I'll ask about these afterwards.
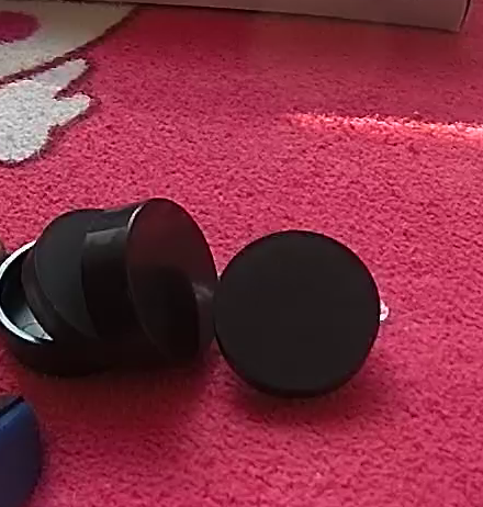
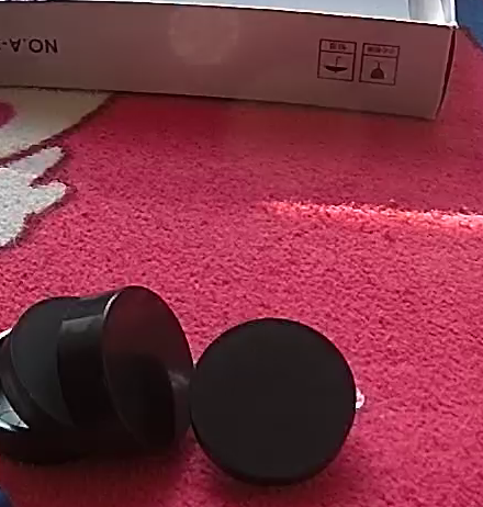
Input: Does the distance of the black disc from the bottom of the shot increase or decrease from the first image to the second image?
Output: decrease
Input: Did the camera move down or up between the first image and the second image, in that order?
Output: up
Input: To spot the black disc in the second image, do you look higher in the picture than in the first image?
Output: no
